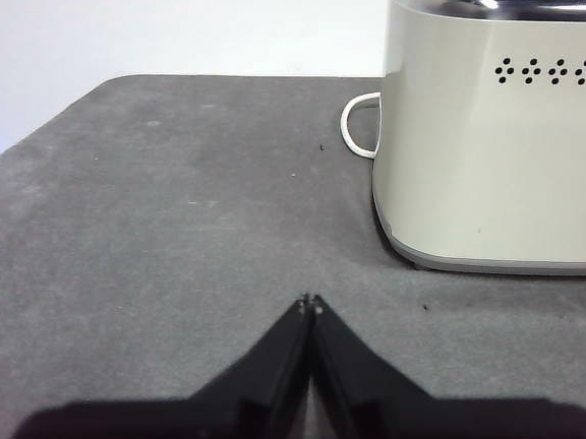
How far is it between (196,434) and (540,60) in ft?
0.824

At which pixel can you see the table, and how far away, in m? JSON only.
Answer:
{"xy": [161, 228], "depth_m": 0.398}

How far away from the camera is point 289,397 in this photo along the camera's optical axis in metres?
0.092

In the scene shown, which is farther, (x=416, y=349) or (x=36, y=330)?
(x=36, y=330)

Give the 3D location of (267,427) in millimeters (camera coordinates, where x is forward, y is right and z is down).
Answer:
(73, -4, 33)

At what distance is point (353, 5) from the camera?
2.312 feet

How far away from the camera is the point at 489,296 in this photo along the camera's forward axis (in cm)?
31.2

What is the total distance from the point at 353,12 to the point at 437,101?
20.12 inches

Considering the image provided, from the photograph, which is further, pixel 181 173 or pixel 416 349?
pixel 181 173

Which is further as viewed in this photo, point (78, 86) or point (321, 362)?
point (78, 86)

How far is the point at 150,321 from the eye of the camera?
1.008 ft

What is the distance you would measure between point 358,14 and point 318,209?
43.5 centimetres

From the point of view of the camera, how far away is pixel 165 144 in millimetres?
542

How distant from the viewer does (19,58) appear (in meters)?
0.743

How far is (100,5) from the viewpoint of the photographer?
2.302 ft

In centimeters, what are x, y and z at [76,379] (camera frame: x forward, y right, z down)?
(27.2, -12.4, 9.2)

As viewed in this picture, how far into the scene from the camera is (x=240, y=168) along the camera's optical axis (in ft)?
1.603

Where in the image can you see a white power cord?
(345, 123)

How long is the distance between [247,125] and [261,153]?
0.280 feet
